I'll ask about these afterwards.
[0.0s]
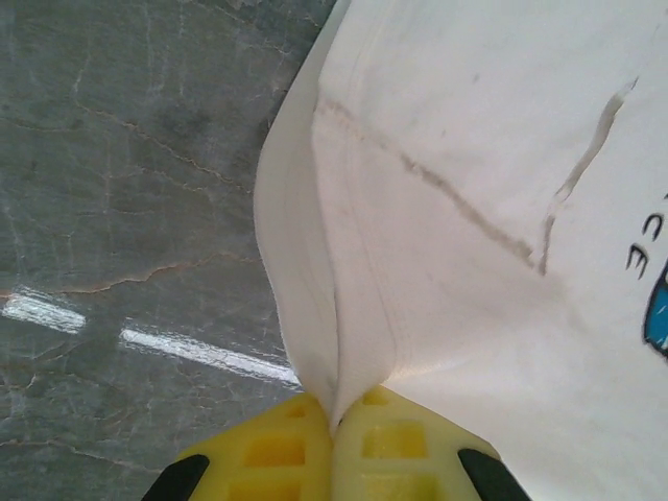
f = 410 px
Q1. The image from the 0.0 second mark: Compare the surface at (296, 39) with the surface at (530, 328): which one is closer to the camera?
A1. surface at (296, 39)

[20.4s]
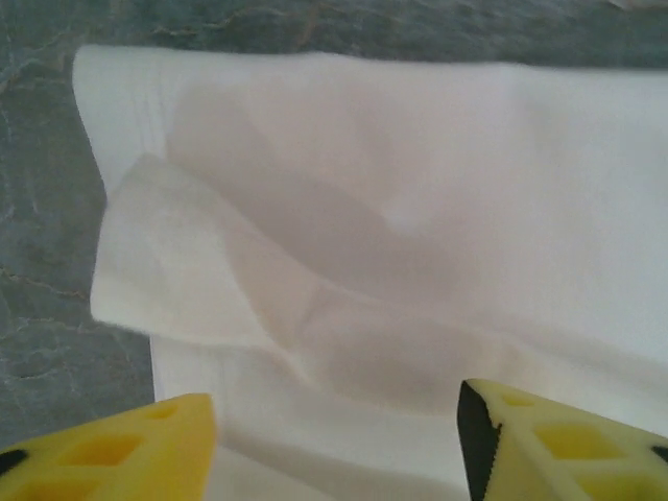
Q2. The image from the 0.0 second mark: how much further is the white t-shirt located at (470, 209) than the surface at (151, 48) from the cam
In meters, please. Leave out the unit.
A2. 0.07

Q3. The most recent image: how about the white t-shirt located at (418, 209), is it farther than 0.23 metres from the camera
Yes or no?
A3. no

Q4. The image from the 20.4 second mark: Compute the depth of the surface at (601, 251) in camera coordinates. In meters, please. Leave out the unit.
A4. 0.11

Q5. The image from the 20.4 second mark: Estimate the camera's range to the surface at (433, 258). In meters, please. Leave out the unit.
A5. 0.11

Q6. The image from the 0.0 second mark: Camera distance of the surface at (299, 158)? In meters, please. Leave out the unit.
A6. 0.20

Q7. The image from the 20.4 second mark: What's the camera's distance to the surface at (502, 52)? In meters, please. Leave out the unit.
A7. 0.10

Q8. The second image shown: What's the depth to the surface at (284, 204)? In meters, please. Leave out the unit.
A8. 0.12

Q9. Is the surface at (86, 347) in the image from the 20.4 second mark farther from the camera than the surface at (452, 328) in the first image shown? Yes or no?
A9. no

